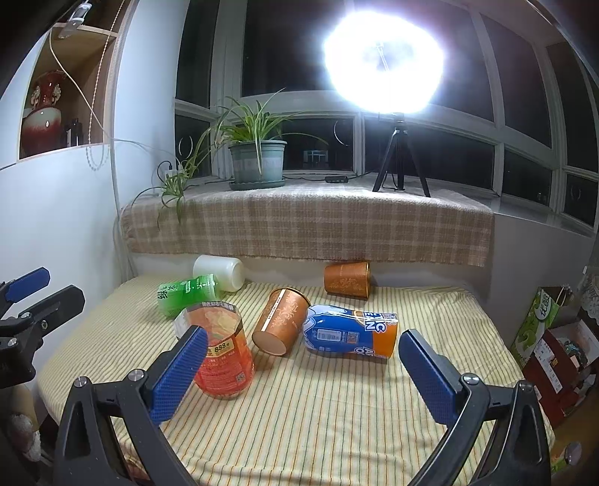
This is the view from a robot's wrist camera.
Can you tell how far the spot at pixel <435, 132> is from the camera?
~95.5 cm.
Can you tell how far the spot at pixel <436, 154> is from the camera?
~100.5 cm.
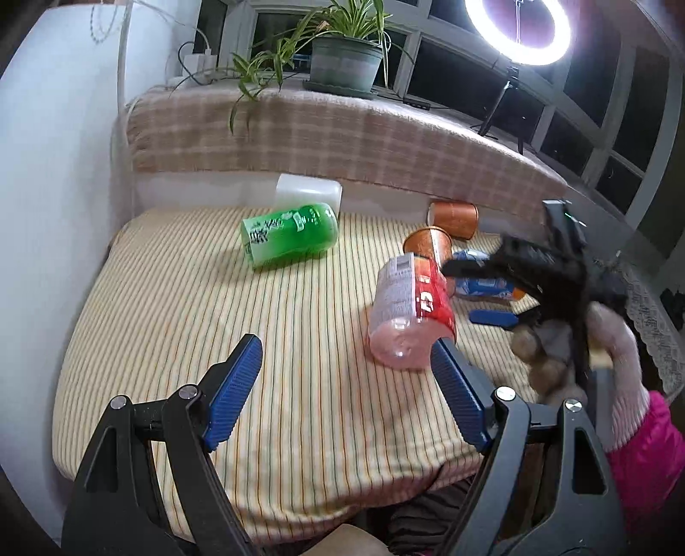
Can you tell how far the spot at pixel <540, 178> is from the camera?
~43.5 cm.
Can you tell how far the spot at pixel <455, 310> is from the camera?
~33.1 cm.
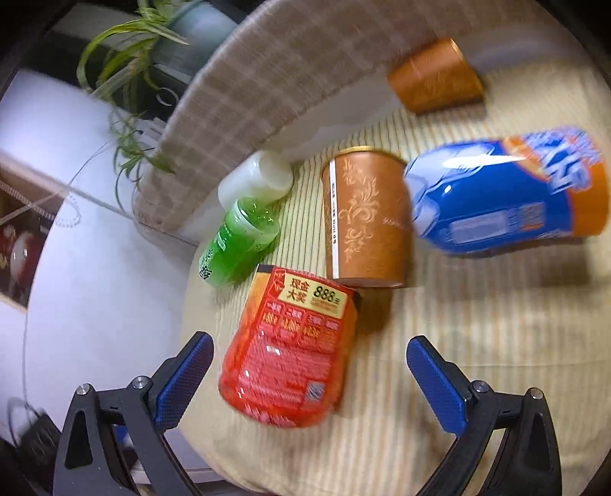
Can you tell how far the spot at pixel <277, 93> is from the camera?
~21.3 cm.
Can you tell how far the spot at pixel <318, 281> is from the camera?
~13.5 cm.
